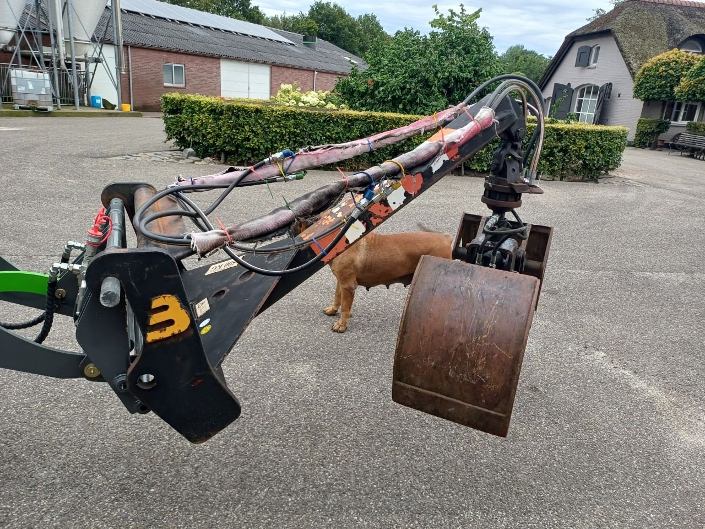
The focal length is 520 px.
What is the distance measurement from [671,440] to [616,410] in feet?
1.15

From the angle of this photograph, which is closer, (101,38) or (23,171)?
(23,171)

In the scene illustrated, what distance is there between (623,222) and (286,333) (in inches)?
290

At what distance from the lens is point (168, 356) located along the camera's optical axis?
2.01 metres

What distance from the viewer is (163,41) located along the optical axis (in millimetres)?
30203

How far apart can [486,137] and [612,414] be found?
2089mm

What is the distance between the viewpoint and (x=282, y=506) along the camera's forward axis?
8.24 feet

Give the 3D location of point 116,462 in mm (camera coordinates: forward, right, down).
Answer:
(2707, -1226, 1029)

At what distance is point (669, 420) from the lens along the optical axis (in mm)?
3445

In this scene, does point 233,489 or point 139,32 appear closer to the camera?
point 233,489

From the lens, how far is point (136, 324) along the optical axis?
7.28 ft

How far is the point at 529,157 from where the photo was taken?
336 centimetres

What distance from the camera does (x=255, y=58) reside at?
3375 centimetres

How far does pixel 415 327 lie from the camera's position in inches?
94.3

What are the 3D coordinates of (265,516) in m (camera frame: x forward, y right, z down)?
(2.45, -0.41, 1.18)

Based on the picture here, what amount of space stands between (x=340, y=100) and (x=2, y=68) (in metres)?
16.8

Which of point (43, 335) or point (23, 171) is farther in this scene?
point (23, 171)

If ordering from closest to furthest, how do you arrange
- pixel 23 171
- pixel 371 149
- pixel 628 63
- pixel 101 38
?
1. pixel 371 149
2. pixel 23 171
3. pixel 101 38
4. pixel 628 63

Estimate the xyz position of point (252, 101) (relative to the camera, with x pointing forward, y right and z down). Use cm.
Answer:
(1238, -238, -387)

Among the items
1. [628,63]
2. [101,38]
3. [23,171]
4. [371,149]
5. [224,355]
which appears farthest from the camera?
[628,63]

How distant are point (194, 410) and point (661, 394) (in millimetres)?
3299

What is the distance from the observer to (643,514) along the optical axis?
104 inches

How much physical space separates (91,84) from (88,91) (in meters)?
2.08
